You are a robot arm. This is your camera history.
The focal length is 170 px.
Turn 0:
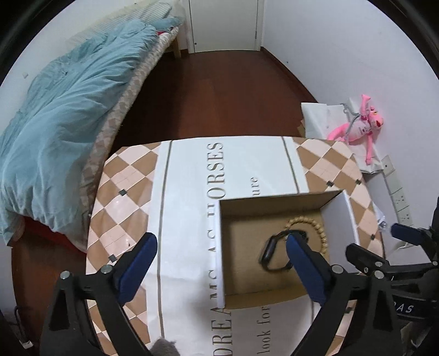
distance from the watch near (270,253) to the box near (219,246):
73 mm
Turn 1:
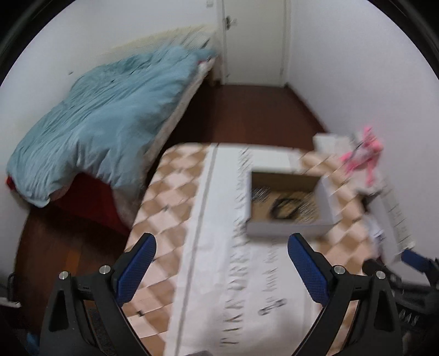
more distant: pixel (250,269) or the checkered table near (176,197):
the checkered table near (176,197)
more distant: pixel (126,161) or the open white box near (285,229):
pixel (126,161)
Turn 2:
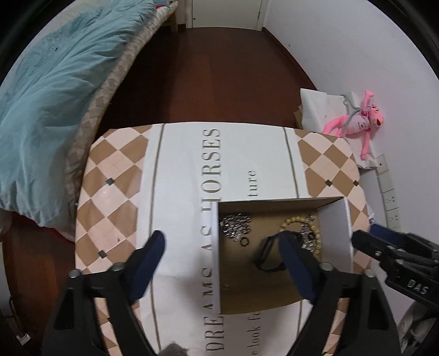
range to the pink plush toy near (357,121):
535 mm
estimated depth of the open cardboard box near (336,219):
194 mm
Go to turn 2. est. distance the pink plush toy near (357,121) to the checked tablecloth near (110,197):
915 mm
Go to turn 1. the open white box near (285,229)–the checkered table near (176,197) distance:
251 mm
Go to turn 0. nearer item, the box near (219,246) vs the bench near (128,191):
the box
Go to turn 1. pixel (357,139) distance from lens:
747 mm
